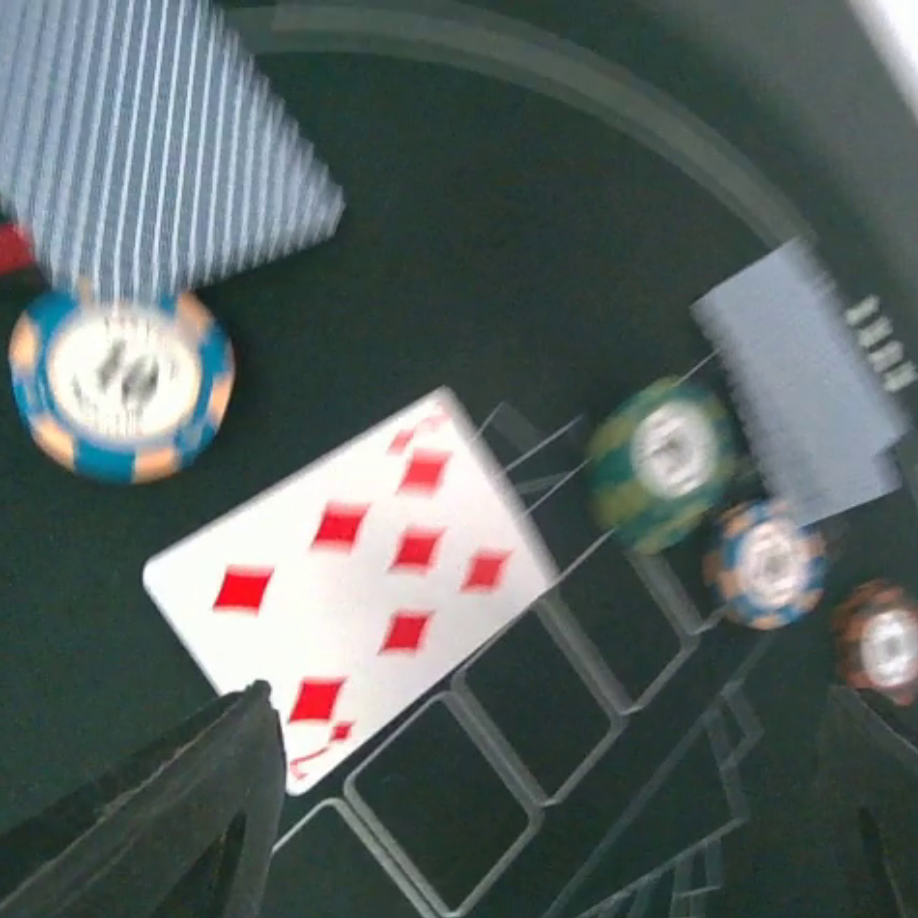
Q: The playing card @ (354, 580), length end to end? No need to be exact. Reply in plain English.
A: I make the playing card @ (354, 580) about 89 millimeters.
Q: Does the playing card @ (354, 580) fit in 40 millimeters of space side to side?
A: No
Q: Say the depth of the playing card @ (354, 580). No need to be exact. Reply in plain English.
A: The camera is 185 millimeters from the playing card @ (354, 580).
